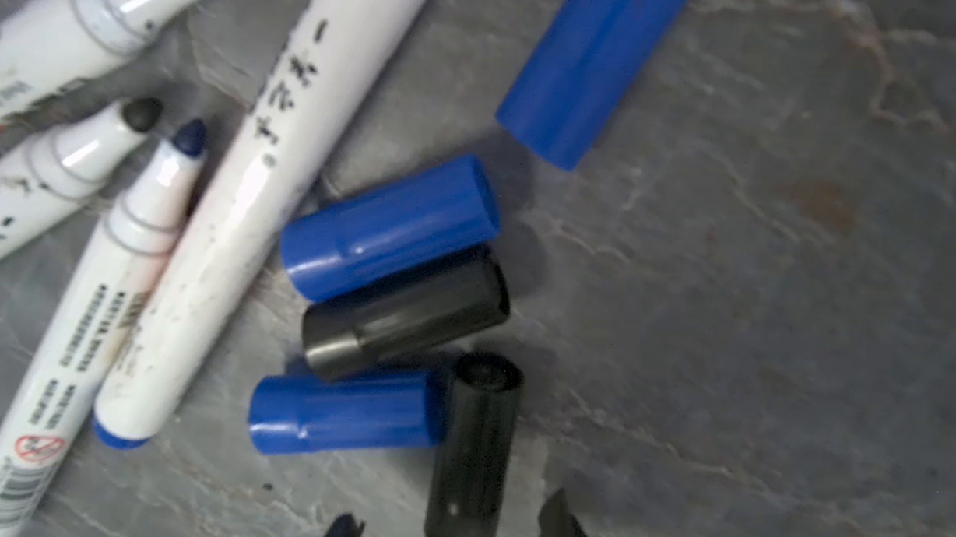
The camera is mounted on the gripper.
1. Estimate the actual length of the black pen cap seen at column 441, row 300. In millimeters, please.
About 36 mm.
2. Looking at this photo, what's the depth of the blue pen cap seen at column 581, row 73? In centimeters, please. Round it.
Roughly 7 cm.
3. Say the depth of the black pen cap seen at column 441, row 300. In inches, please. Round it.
Close to 3 in.
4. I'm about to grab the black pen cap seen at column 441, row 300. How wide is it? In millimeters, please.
roughly 13 mm
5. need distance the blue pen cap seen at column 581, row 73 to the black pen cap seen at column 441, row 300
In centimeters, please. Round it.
It's about 4 cm.
